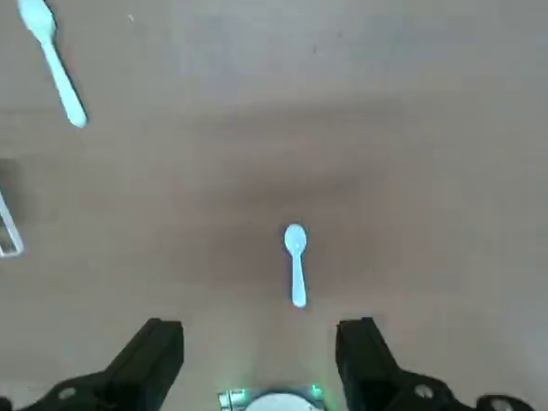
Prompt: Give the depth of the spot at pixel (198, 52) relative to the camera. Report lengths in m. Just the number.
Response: 0.452

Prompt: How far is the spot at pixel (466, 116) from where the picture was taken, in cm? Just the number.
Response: 47.9

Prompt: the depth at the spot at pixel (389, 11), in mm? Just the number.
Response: 431

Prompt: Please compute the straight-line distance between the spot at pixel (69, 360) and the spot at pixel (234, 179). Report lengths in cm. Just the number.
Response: 46.5

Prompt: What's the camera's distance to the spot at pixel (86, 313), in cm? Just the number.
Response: 61.0

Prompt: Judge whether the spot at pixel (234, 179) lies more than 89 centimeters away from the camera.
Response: No

